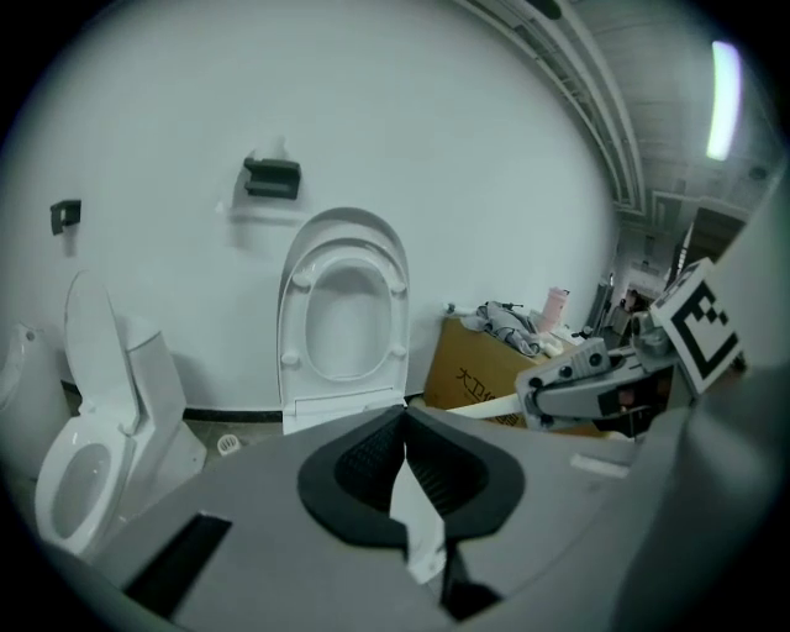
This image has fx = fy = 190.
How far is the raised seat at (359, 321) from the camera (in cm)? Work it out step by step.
Actual size ~ 34.8 cm
Edge pixels: (278, 320), (408, 322)
Apparent size = sqrt((408 - 278)**2 + (322 - 320)**2) = 130 px
Distance = focal length * actual size / apparent size = 190 * 34.8 / 130 = 50.9 cm
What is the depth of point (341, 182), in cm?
56.4
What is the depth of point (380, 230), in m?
0.502
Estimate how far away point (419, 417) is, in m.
0.092
